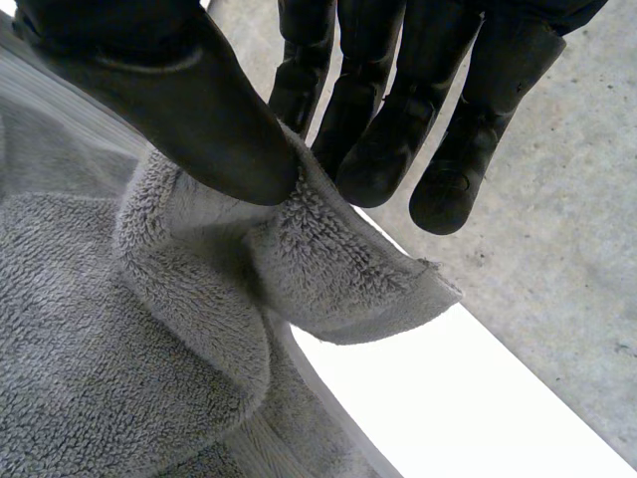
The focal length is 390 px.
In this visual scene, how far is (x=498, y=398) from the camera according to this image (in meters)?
0.44

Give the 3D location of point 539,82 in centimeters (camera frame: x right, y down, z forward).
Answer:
(30.8, -21.0, 53.1)

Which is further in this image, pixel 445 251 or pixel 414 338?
pixel 445 251

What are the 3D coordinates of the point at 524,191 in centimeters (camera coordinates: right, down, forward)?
(29.5, -6.2, 55.0)

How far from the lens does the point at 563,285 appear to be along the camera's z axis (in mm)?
529

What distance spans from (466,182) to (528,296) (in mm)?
524

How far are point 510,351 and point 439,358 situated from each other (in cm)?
20.7

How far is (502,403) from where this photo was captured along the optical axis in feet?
1.43

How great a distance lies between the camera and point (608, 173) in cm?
49.5

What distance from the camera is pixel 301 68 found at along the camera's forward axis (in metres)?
0.15

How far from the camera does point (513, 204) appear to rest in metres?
0.56

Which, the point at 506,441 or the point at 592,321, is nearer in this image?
the point at 506,441

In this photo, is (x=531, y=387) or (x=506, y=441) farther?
(x=531, y=387)

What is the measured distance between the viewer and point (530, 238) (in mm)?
549

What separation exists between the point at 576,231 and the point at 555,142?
0.12 metres

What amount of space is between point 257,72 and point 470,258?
0.56 m

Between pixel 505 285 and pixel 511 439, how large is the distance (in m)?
0.24

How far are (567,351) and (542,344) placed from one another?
30 millimetres

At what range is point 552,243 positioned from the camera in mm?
533

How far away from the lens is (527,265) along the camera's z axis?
55.3 cm

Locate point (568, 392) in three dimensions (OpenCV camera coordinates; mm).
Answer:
(348, 215, 532)
